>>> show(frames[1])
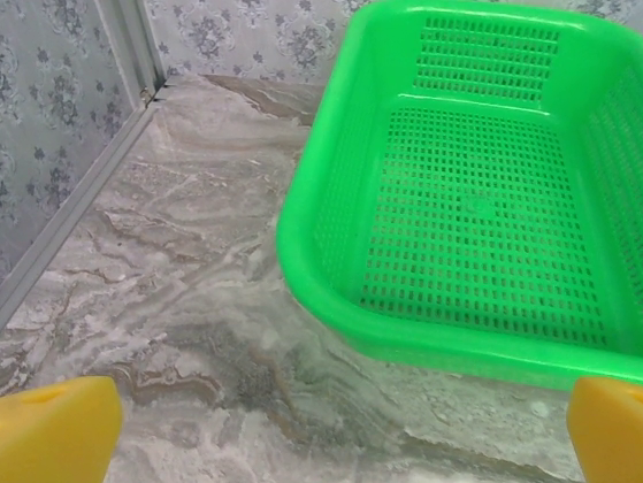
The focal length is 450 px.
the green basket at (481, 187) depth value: 391 mm
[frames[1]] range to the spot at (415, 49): 444 mm
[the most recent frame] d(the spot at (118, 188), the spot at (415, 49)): 312 mm
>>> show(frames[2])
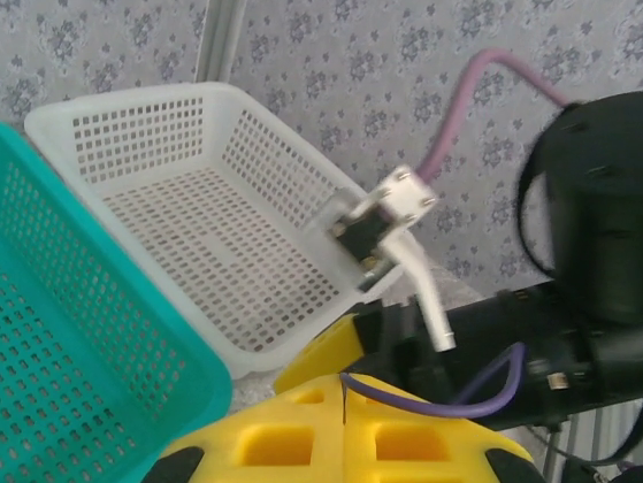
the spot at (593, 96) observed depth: 515 mm
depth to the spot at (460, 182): 652 mm
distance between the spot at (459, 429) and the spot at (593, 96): 575 mm
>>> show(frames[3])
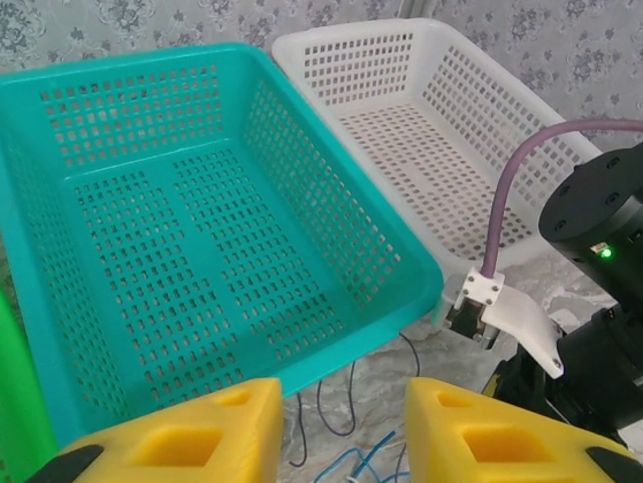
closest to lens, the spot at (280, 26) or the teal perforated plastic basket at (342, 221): the teal perforated plastic basket at (342, 221)
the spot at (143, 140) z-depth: 477 mm
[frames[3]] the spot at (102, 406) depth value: 280 mm
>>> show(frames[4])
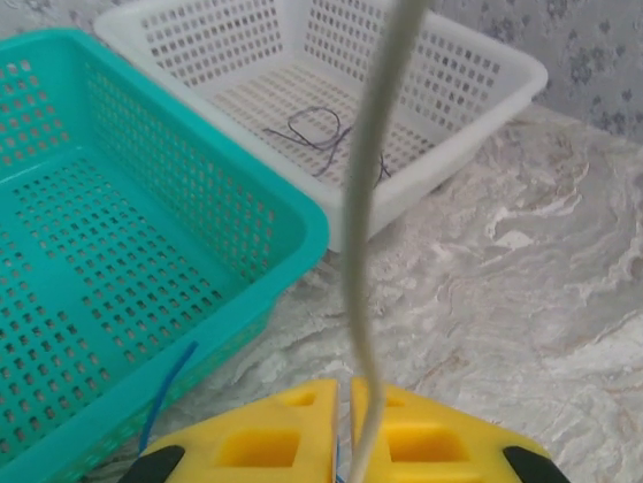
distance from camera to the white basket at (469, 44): 419 mm
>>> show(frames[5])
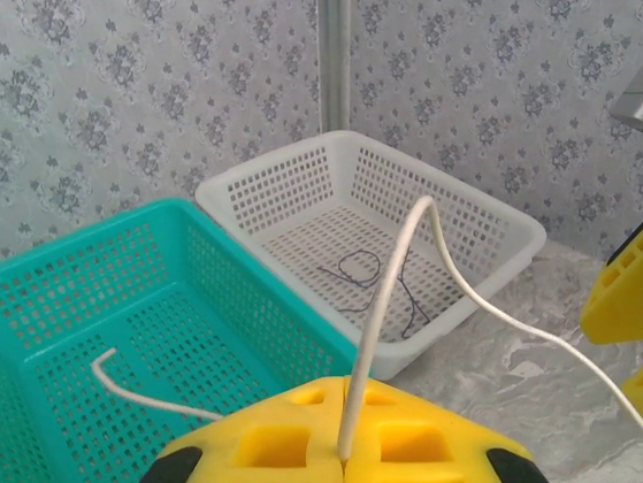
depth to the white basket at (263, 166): 608 mm
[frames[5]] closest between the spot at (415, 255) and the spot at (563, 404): the spot at (563, 404)
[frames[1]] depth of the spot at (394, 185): 393 mm
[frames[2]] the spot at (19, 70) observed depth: 526 mm
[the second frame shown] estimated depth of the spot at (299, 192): 569 mm
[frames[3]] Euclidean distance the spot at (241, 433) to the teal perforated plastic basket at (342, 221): 344 mm
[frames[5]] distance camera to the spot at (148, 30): 559 mm
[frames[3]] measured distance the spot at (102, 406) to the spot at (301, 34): 424 mm
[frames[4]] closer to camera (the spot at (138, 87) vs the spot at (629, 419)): the spot at (629, 419)
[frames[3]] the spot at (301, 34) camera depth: 511 mm
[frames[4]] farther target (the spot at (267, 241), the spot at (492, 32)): the spot at (492, 32)
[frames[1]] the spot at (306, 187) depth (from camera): 257 mm
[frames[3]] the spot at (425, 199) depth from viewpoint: 523 mm
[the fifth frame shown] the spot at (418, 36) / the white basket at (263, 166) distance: 326 mm
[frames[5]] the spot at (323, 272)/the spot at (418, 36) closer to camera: the spot at (323, 272)
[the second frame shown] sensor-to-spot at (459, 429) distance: 68 mm
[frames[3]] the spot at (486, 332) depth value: 263 mm
